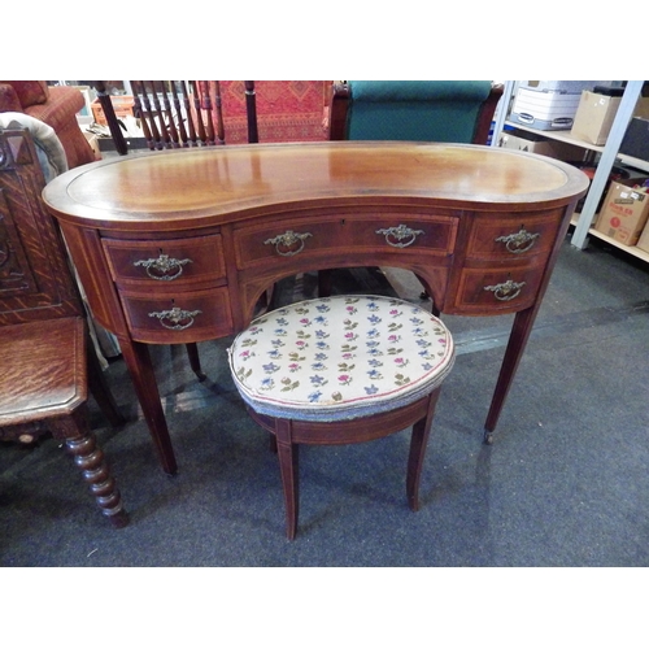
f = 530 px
### Tell me if the oval stool would slide into a 1000 mm opening without touching the sides. Return a boolean.
true

### How far from the camera would you say the oval stool is in millimeters? Reply in plain English.
It's about 1110 mm away.

### Straight-line distance, the mahogany veneer table at [297, 223] to the oval stool at [343, 377] in millimeters? Reply in plain English.
Just about 335 mm.

